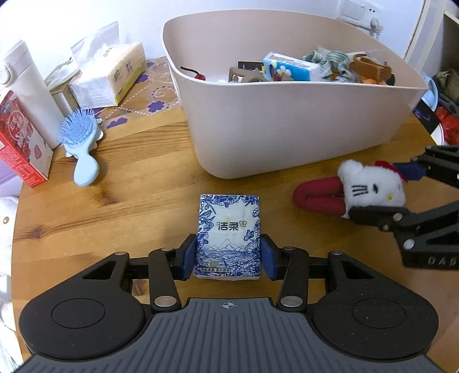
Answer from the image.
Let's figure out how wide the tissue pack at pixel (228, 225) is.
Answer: 40 millimeters
